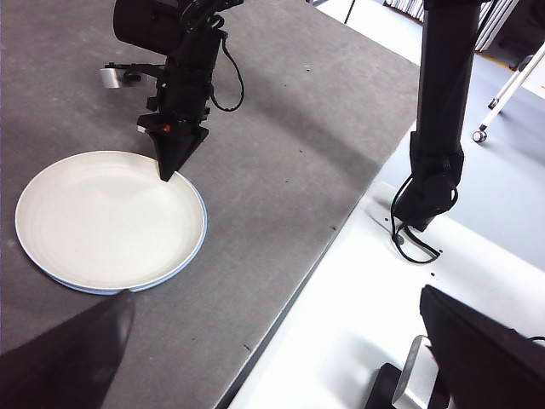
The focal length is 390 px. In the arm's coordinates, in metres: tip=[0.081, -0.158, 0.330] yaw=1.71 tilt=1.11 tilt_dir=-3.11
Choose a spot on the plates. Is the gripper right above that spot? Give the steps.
Plates: at (110, 222)
Where the gripper would land: below the picture
Error right in the picture ≈ -0.155 m
Error up in the picture ≈ 0.250 m
Picture right, in the arm's axes = (cos(yaw), sin(yaw)) = (cos(1.71), sin(1.71)) = (-0.139, 0.990)
Picture up, in the arm's axes = (-sin(yaw), cos(yaw)) = (-0.990, -0.139)
Move = error right × picture right + error up × picture up = -0.155 × (-0.139, 0.990) + 0.250 × (-0.990, -0.139) = (-0.226, -0.188) m
New position = tip + move = (0.081, -0.158) + (-0.226, -0.188) = (-0.145, -0.346) m
Distance to move = √((-0.226)² + (-0.188)²) = 0.294 m
Lined up (within 0.02 m)? 0.294 ≥ 0.02, so no
